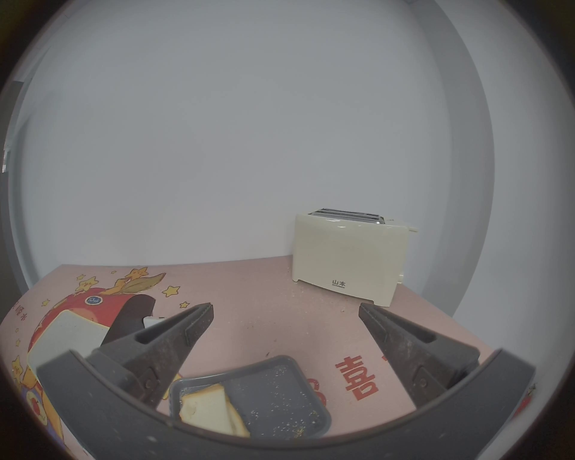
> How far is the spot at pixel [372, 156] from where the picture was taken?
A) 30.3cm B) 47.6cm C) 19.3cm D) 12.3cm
B
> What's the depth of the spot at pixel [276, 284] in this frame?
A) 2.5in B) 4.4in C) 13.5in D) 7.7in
C
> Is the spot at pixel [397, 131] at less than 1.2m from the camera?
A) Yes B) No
A
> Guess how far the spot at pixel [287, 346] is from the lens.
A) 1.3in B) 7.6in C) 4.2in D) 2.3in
B
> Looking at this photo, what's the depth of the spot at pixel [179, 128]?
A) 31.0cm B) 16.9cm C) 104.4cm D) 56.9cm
A
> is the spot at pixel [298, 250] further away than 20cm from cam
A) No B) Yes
B
